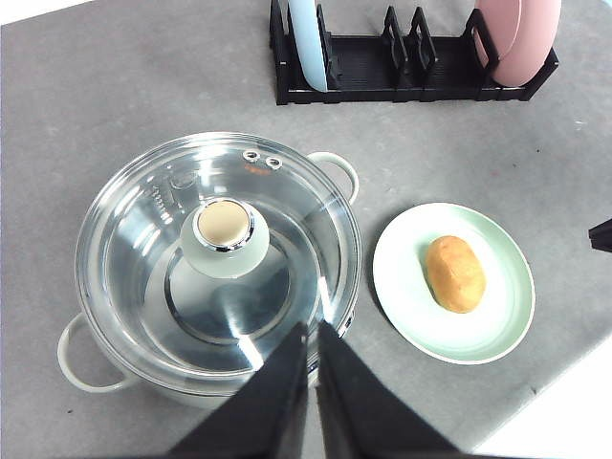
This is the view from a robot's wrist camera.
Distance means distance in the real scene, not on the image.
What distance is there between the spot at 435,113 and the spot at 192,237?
46.6 cm
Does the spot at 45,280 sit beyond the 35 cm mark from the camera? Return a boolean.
true
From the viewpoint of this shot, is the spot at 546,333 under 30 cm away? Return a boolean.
false
